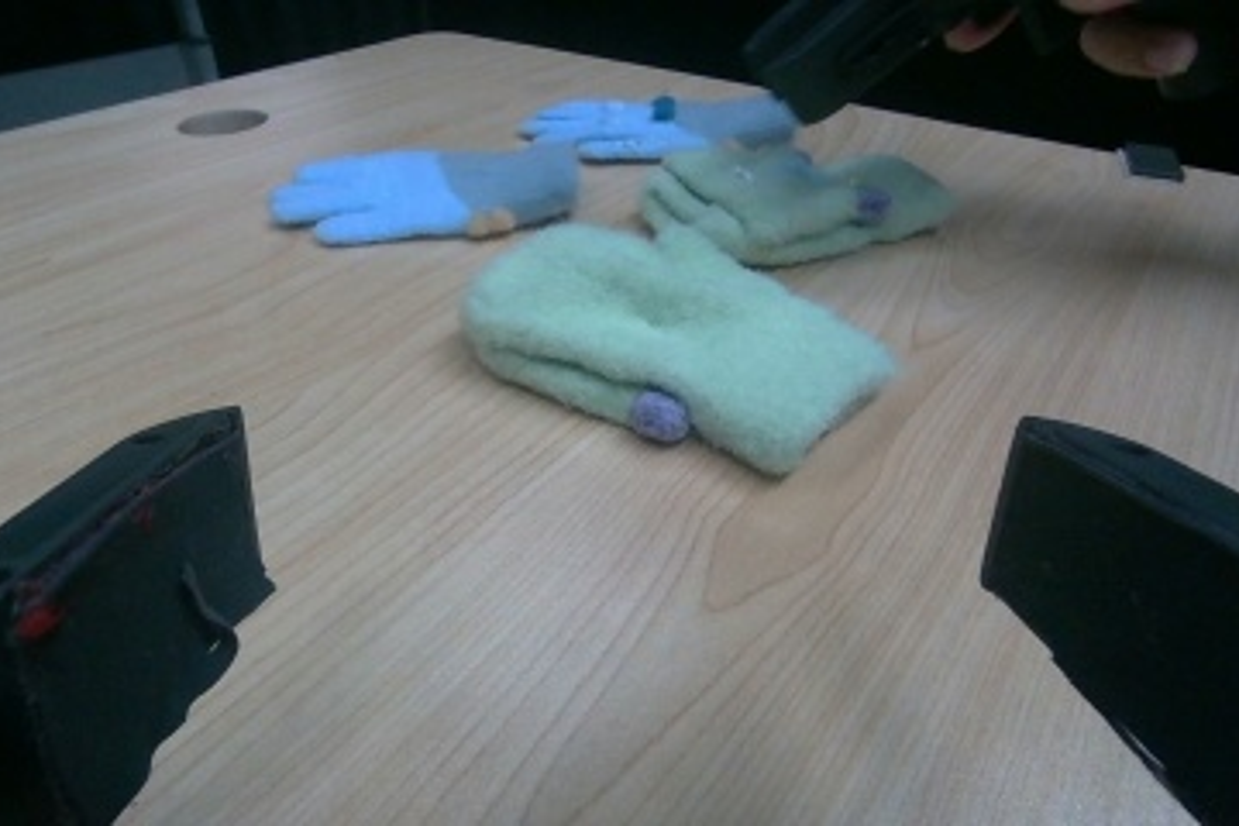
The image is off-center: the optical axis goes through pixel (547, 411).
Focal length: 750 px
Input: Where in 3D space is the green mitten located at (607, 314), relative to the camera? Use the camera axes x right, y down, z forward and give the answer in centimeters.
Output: 1.7, -2.7, 20.9
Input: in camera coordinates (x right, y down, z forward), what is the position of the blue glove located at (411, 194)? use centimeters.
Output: -5.6, -9.1, 31.0
